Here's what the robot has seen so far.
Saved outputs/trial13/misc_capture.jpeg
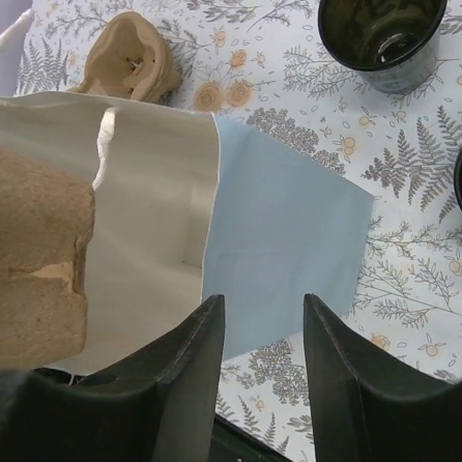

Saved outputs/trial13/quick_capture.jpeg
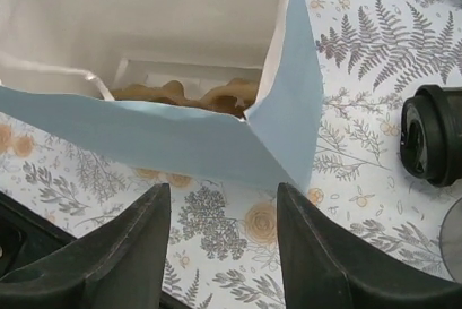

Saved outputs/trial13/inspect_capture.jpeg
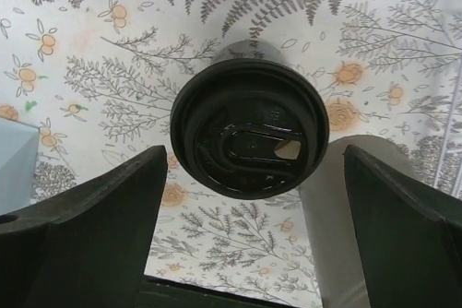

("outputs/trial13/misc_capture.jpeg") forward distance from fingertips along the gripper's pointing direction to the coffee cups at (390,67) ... 0.202 metres.
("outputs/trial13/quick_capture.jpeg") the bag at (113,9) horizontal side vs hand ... Left.
